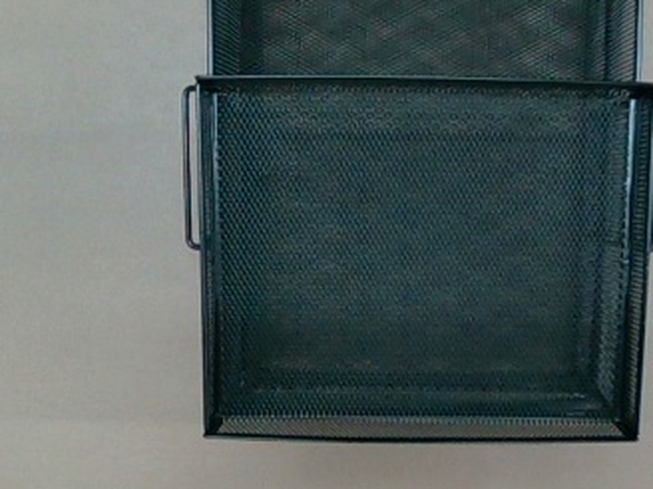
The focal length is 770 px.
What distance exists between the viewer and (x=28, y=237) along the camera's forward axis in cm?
59.3

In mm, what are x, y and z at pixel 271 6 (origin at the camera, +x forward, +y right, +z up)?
(564, -38, 170)

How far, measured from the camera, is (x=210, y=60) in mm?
452

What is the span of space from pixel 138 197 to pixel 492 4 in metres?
0.293

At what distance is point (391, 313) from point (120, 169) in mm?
225

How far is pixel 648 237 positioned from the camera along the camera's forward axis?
41.4 centimetres

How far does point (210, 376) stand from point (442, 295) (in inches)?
8.01

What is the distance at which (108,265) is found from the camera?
59.0cm

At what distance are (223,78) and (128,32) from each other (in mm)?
193

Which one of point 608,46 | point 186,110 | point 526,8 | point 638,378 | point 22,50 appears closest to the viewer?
point 638,378

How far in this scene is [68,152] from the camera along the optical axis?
586 millimetres

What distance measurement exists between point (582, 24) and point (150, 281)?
36.8cm

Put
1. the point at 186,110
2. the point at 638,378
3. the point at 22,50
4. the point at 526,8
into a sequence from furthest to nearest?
1. the point at 22,50
2. the point at 526,8
3. the point at 186,110
4. the point at 638,378

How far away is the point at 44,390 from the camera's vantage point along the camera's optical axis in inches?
23.70

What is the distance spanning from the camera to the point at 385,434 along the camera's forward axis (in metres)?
0.427

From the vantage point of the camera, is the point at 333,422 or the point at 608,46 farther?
the point at 608,46

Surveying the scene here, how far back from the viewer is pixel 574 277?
55.9 centimetres

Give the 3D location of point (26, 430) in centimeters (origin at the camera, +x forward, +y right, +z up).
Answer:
(60.5, -22.7, -14.3)

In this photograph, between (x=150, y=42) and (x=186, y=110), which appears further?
(x=150, y=42)

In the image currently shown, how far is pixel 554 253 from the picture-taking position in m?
0.559

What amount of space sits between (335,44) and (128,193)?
7.35 inches

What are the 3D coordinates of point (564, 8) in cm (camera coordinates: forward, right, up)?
(54.5, 17.1, 16.9)
